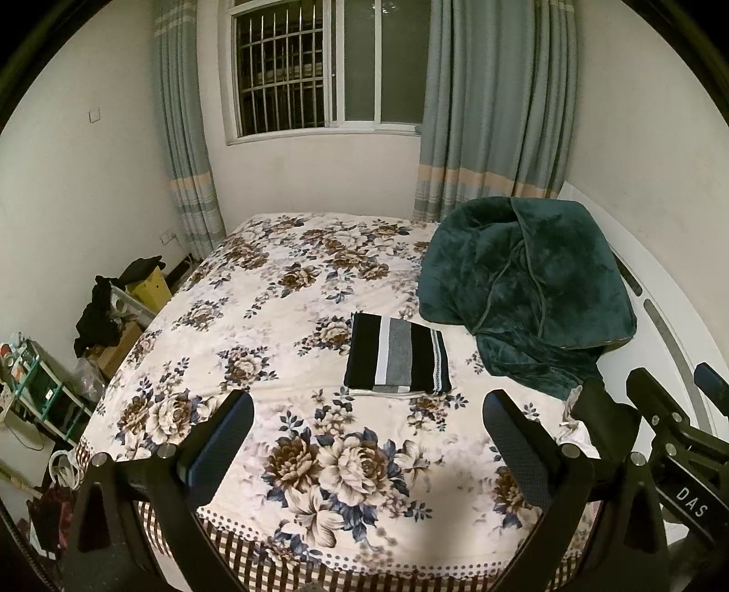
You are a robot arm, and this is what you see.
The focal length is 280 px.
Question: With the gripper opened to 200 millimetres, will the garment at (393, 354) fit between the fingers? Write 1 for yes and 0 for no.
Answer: 0

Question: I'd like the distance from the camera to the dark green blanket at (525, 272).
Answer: The z-distance from the camera to the dark green blanket at (525, 272) is 38.8 inches.

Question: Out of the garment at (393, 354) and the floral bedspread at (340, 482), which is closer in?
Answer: In the comparison between the garment at (393, 354) and the floral bedspread at (340, 482), the closer to the camera is the floral bedspread.

